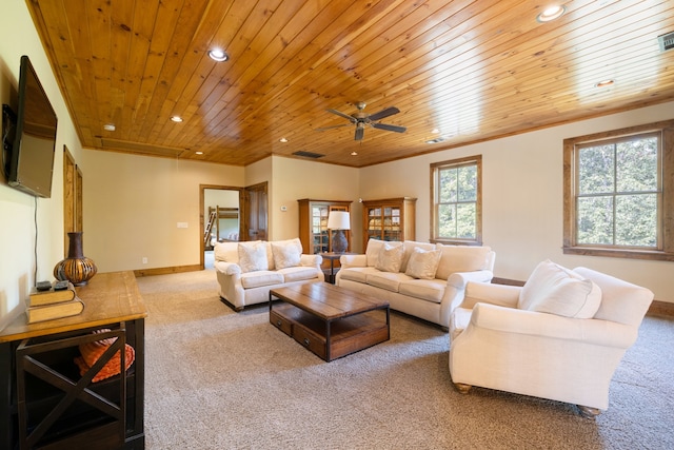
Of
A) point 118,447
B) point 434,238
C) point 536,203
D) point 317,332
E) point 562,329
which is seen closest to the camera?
point 118,447

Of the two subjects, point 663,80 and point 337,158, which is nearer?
point 663,80

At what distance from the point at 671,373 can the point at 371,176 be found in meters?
5.90

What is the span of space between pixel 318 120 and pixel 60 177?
10.2 feet

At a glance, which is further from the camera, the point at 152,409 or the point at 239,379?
the point at 239,379

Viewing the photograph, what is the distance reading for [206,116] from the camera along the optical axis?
397 cm

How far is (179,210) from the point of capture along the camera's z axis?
6566mm

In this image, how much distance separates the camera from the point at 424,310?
10.8 ft

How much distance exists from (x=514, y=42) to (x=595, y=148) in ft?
9.32

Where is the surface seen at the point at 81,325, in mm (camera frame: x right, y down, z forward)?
(-1202, 471, 1363)

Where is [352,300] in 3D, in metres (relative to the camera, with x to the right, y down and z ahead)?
(0.16, 0.78, 2.98)

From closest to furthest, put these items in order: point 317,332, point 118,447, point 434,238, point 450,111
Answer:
point 118,447 < point 317,332 < point 450,111 < point 434,238

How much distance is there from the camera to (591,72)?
9.38ft

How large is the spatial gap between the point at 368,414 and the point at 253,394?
2.69 ft

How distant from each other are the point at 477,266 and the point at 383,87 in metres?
2.34

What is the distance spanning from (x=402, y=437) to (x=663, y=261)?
4.23 m

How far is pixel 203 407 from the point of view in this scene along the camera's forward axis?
192 centimetres

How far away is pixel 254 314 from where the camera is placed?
3.75 m

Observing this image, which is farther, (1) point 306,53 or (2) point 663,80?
(2) point 663,80

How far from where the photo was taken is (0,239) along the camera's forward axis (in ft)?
4.66

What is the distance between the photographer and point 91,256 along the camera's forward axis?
5656 mm

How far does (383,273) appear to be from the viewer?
13.1ft

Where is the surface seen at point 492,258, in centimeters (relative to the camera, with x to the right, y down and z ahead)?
(192, 42, 358)
